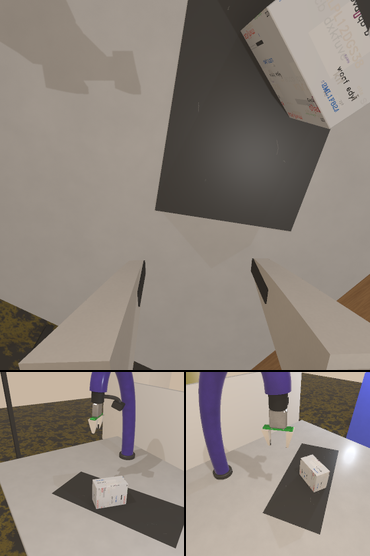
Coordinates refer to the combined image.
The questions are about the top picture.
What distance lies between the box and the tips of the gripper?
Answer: about 21cm
